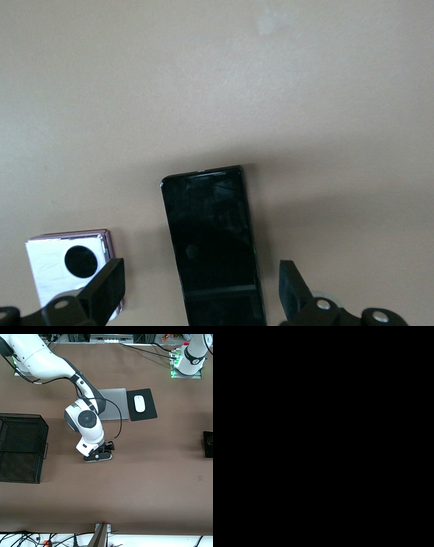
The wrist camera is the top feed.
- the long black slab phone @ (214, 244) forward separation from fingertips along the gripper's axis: 0.057 m
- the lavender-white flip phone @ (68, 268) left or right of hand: left
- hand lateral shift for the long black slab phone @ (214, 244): 0.006 m right
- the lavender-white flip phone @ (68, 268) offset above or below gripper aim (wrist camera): 0.039 m down
